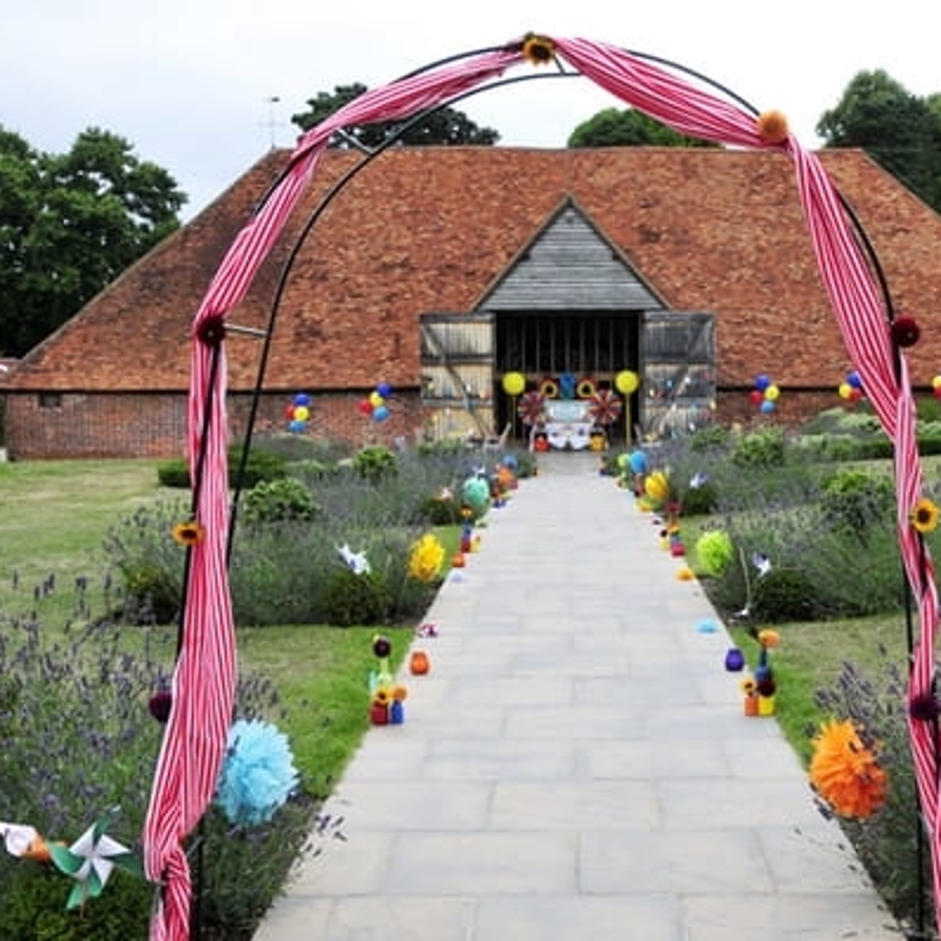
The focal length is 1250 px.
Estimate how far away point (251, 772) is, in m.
4.434
